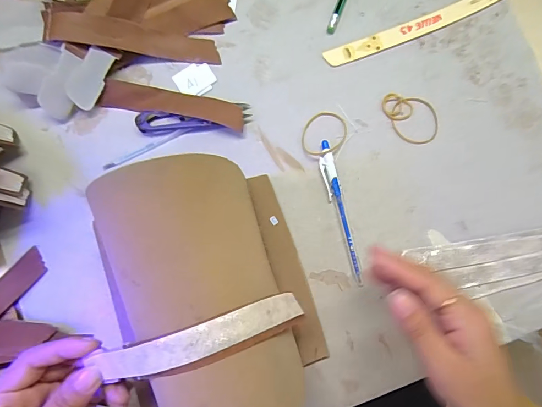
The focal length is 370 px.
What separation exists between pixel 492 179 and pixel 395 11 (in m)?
0.19

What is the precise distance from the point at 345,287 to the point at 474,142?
7.48 inches

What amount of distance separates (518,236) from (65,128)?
43.5cm

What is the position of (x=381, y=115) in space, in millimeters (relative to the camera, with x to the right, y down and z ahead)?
(109, -85, 360)

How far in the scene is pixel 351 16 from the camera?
37.5cm

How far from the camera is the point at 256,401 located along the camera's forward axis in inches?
8.68

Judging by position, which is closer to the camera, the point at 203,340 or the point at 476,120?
the point at 203,340

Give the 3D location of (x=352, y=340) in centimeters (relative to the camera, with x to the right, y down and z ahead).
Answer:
(7.6, 12.7, 33.2)

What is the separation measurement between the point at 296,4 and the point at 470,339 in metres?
0.34

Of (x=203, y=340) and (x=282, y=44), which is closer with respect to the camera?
(x=203, y=340)

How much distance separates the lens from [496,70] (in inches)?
14.19

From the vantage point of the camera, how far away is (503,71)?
35.9 centimetres

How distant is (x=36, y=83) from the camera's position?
35.4 centimetres

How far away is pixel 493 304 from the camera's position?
0.33 meters

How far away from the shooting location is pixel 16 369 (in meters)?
0.25

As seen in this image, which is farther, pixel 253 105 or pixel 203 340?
pixel 253 105

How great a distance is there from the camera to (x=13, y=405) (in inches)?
10.03

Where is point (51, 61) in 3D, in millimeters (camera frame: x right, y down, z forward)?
(-183, -120, 352)

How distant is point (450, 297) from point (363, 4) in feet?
0.97

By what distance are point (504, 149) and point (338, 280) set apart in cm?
20.9

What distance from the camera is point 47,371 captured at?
27.1cm
